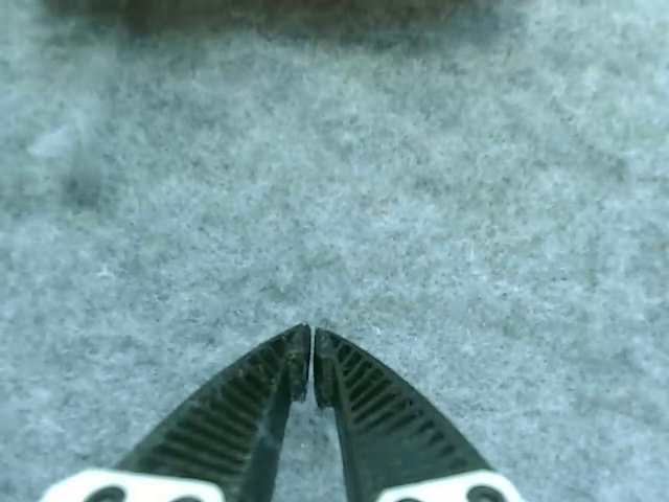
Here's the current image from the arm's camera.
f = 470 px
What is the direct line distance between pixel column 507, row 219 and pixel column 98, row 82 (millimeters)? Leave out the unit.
130
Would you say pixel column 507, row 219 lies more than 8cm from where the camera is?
Yes.
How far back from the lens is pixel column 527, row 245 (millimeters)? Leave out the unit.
142
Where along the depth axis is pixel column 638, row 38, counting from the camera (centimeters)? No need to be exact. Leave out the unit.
15
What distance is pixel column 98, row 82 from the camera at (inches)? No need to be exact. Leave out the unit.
6
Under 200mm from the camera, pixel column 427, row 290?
Yes.
